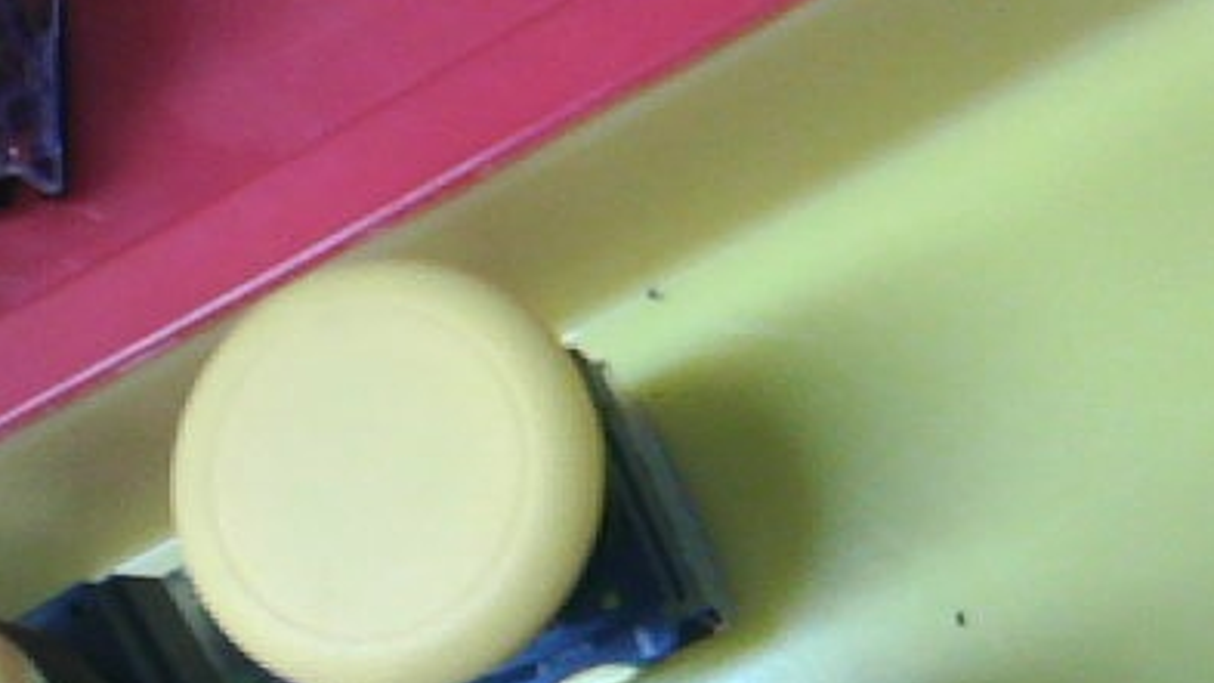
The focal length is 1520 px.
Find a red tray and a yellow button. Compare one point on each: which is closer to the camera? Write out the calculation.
Red tray: at (335, 13), depth ~ 22.2 cm
Yellow button: at (390, 449), depth ~ 13.1 cm
Compare the depths: 13.1 < 22.2
Answer: yellow button
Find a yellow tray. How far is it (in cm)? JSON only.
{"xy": [1138, 322], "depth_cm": 19.7}
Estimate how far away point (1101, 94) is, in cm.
20.2
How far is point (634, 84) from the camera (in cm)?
18.2
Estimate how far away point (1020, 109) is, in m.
0.203
